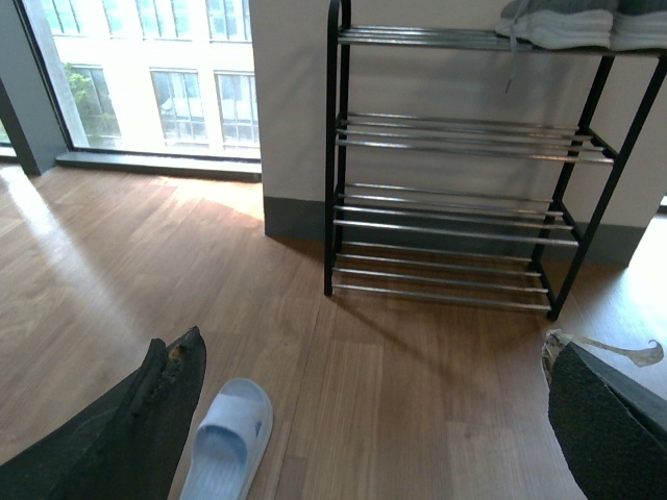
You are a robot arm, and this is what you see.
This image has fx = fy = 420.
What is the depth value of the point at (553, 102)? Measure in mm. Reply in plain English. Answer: Approximately 829 mm.
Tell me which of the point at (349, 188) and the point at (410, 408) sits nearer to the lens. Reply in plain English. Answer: Pretty sure it's the point at (410, 408).
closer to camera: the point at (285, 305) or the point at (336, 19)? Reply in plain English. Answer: The point at (336, 19), I think.
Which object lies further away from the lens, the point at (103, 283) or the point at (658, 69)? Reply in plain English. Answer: The more distant is the point at (103, 283).
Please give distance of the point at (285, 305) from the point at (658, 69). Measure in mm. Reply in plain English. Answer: Close to 710 mm.
